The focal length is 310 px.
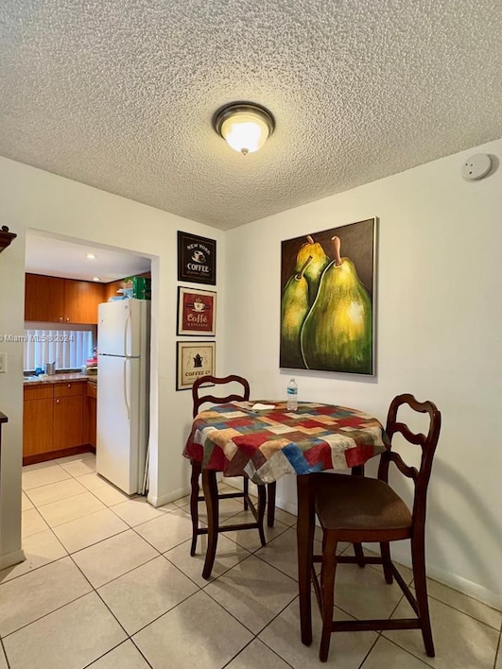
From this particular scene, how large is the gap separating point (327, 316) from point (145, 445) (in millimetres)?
1997

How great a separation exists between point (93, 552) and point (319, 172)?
2874 millimetres

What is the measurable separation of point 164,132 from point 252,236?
1.36 meters

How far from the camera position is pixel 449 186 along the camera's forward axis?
1.84 m

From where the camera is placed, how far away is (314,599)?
1.67m

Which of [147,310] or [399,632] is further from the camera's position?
[147,310]

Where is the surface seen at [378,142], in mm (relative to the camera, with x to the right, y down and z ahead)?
(709, -1068, 1743)

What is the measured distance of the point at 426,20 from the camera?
3.54ft

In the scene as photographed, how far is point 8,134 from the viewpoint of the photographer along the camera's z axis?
172 centimetres

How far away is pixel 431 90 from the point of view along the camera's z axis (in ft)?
4.52

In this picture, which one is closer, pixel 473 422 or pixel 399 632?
pixel 399 632

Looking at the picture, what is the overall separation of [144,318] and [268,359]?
118 cm

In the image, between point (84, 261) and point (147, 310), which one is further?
point (84, 261)

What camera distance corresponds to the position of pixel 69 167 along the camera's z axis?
204cm

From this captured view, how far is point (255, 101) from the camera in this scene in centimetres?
146

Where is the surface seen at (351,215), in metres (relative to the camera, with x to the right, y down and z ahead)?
(0.73, -0.86, 2.27)

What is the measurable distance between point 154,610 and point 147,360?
5.88 ft

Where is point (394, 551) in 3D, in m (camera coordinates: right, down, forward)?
(0.93, 1.40, 1.98)

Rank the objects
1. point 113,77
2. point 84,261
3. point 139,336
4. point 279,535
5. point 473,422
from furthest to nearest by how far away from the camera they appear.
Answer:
point 84,261 > point 139,336 > point 279,535 > point 473,422 > point 113,77

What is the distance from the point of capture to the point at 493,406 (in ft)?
5.49

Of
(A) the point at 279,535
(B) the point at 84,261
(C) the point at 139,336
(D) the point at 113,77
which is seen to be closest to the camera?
(D) the point at 113,77

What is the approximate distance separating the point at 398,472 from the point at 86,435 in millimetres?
3576

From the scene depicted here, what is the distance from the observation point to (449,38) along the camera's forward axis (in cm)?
114
